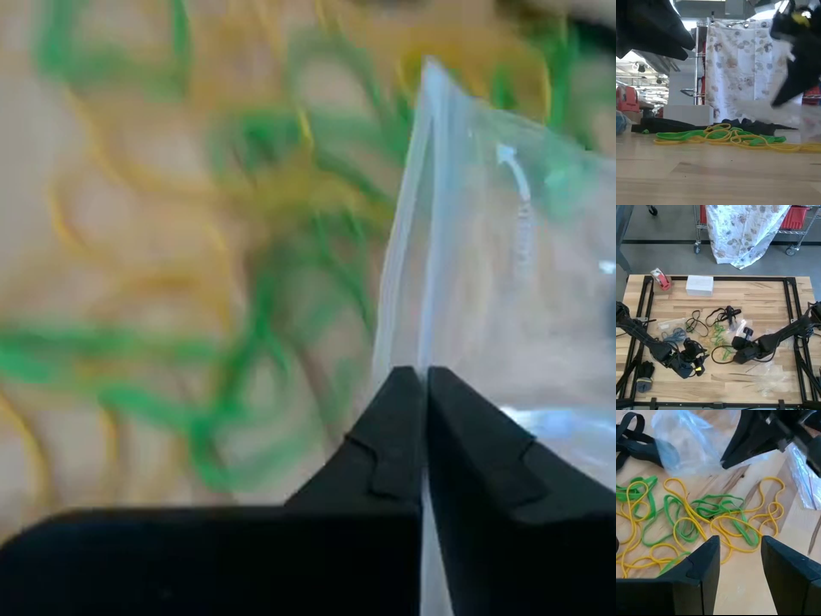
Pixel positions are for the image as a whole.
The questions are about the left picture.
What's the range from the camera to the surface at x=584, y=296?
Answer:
170 millimeters.
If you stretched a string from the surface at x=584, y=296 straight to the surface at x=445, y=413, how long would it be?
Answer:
112 millimeters.
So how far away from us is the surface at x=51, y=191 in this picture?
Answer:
171 millimeters.
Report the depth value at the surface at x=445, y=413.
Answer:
83 millimeters.
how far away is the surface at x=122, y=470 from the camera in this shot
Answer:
147 millimeters.
